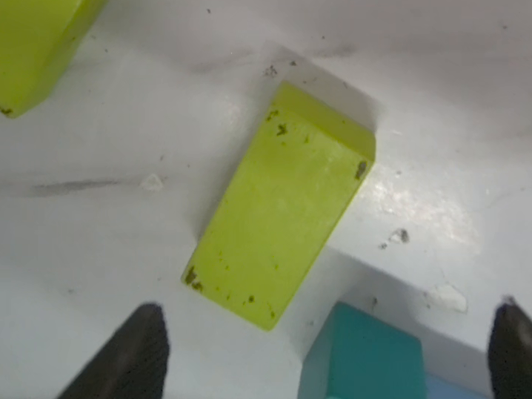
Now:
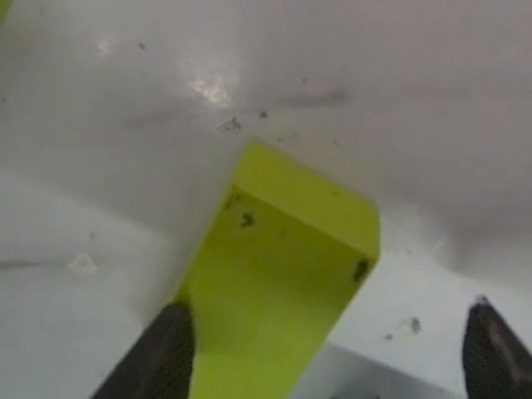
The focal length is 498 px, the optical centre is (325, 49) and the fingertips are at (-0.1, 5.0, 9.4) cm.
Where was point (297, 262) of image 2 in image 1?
[315, 166]
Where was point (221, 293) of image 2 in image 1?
[259, 190]
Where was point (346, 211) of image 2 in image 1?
[352, 134]
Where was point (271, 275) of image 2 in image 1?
[296, 175]
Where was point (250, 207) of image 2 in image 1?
[284, 120]
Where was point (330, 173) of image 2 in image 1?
[341, 108]
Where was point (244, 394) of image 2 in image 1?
[274, 274]
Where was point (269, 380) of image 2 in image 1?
[293, 262]
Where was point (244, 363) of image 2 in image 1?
[273, 248]
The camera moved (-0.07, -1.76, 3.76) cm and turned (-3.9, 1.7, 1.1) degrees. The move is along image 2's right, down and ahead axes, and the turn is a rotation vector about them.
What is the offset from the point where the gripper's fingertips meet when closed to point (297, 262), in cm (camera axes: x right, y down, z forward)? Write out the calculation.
Match in image 1: (315, 166)
Lens distortion: small
Corrected for the turn = (315, 166) rotated by (3.9, -1.7, -1.1) degrees = (302, 131)
Shift in y = 131 − 262 = -131 px
Pixels from centre = 131 − 49 = 82 px
Depth = (focal length × move down − pixels from centre × move ahead) ÷ shift = (498 × (-1.76) − 82 × 3.76) ÷ (-131) = (-876.48 − 308.32) ÷ (-131) = -1184.8 ÷ (-131) = 9.0 cm
Right of the camera ≈ -0.5 cm
Down from the camera ≈ 3.6 cm
Offset = (right, down, depth) − fingertips = (-0.5, 3.6, 9.0) − (-0.1, 5.0, 9.4) = (-0.4, -1.4, -0.4) cm
Would the fingertips close on that exact spot? maybe
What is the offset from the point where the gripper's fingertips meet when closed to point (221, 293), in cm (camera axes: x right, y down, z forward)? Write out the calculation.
Match in image 1: (259, 190)
Lens distortion: small
Corrected for the turn = (259, 190) rotated by (3.9, -1.7, -1.1) degrees = (248, 156)
Shift in y = 156 − 293 = -137 px
Pixels from centre = 156 − 49 = 107 px
Depth = (focal length × move down − pixels from centre × move ahead) ÷ shift = (498 × (-1.76) − 107 × 3.76) ÷ (-137) = (-876.48 − 402.32) ÷ (-137) = -1278.8 ÷ (-137) = 9.3 cm
Right of the camera ≈ -1.9 cm
Down from the camera ≈ 4.3 cm
Offset = (right, down, depth) − fingertips = (-1.9, 4.3, 9.3) − (-0.1, 5.0, 9.4) = (-1.8, -0.7, -0.1) cm
Would the fingertips close on that exact spot? yes
